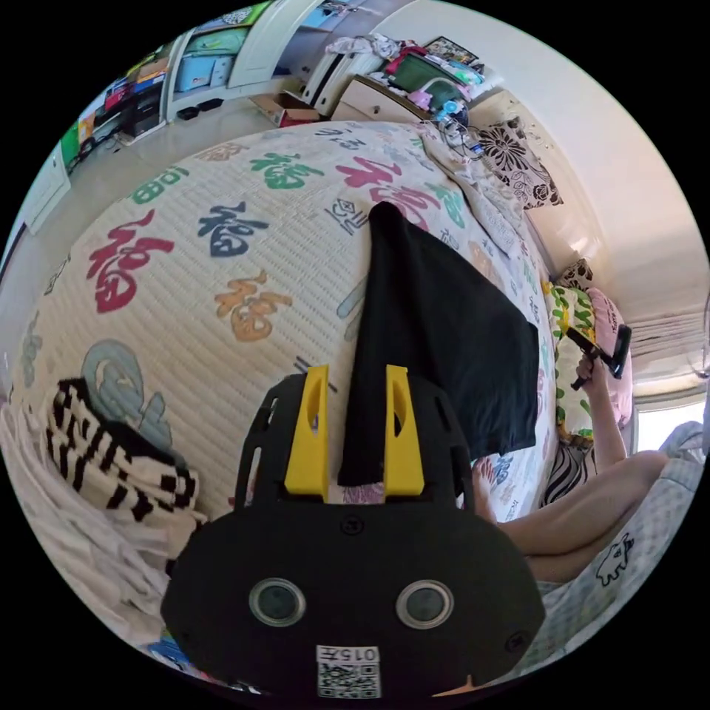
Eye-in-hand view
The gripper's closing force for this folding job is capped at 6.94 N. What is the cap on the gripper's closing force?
6.94 N

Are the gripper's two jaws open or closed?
The gripper is open, with a gap between its jaws.

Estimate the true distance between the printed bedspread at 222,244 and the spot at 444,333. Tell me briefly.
Close to 315 mm.

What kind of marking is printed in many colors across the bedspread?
Chinese characters

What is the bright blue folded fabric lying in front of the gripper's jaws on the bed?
The folded fabric in front of the jaws is black, not bright blue.

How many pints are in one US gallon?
8 pints

